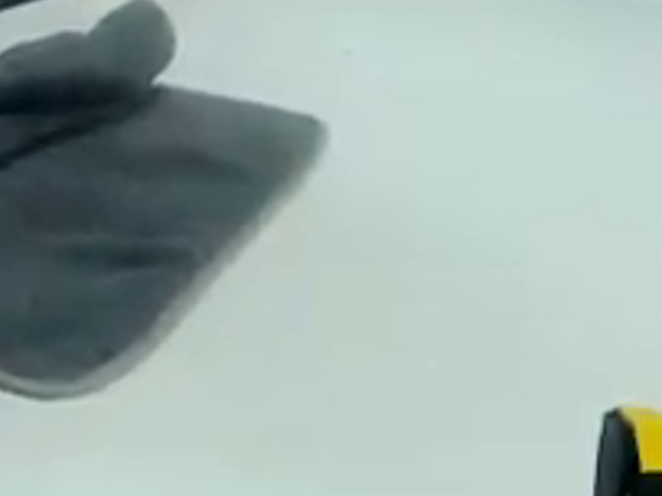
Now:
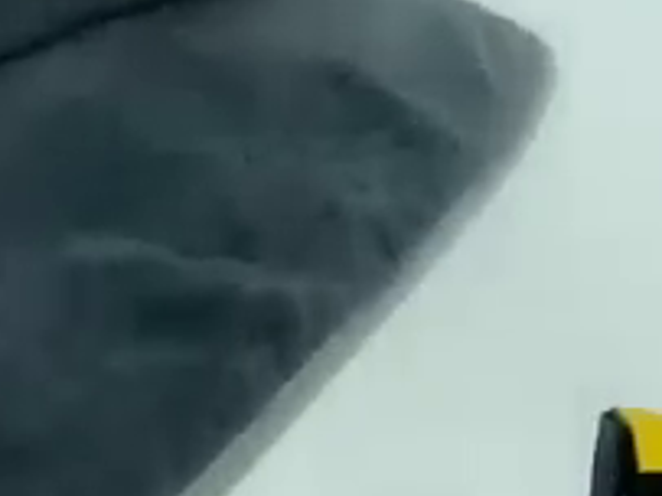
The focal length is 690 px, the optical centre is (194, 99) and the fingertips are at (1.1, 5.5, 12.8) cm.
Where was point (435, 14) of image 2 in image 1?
[248, 116]
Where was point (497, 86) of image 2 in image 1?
[289, 148]
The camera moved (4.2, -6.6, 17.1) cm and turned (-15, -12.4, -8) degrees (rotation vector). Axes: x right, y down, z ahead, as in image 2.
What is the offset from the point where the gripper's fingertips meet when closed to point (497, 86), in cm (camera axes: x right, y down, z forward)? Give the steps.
Same point in image 1: (289, 148)
Lens distortion: noticeable, but triangulation still works here
With the camera's turn undone = (289, 148) rotated by (15, 12.4, 8) degrees = (456, -12)
Parallax in y = -12 - 86 = -98 px
Pixels from centre = -12 - 99 = -111 px
Depth = (focal length · move down - pixels from centre · move ahead) / parallax = (690 · (-6.6) - (-111) · 17.1) / (-98) = (-4554 - (-1898.1)) / (-98) = -2655.9 / (-98) = 27.1 cm
Right of the camera ≈ 12.7 cm
Down from the camera ≈ -0.6 cm
Offset = (right, down, depth) - fingertips = (12.7, -0.6, 27.1) - (1.1, 5.5, 12.8) = (11.6, -6.1, 14.3) cm
Between the fingers? no
